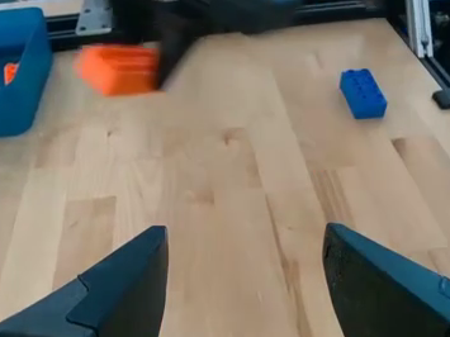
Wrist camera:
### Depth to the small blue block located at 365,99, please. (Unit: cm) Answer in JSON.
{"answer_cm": 43.7}

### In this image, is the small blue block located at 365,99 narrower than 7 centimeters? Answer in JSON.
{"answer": true}

